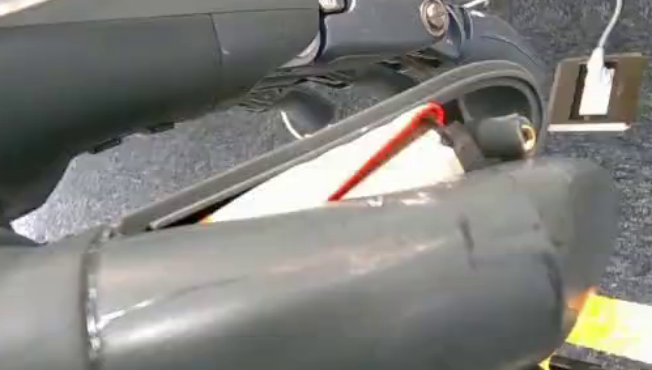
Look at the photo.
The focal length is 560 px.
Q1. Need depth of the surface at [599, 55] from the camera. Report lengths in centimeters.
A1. Approx. 62.1 centimeters

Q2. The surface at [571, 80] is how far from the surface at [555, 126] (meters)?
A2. Approx. 0.062 meters

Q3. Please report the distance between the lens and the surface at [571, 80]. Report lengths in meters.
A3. Approx. 0.629 meters

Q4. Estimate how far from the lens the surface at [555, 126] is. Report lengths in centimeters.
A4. Approx. 61.6 centimeters

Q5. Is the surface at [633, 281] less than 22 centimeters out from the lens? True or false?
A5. False

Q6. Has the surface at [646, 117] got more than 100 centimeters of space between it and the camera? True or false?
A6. False

